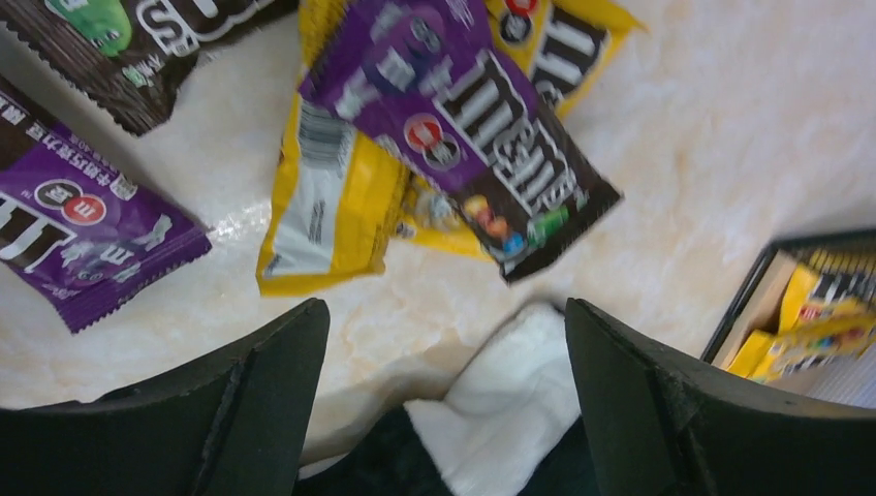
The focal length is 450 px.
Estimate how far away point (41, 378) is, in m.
0.20
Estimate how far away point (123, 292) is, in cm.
17.3
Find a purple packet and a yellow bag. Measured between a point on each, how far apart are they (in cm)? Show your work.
Purple packet: at (95, 237), depth ≈ 15.6 cm
Yellow bag: at (342, 180), depth ≈ 15.6 cm
Offset in the image plane ≈ 9.0 cm
Depth offset = 15.6 - 15.6 = 0.0 cm
Distance = √(offset in the image plane² + depth offset²) = √(9.0² + 0.0²) = 9.0 cm
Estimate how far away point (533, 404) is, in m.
0.27
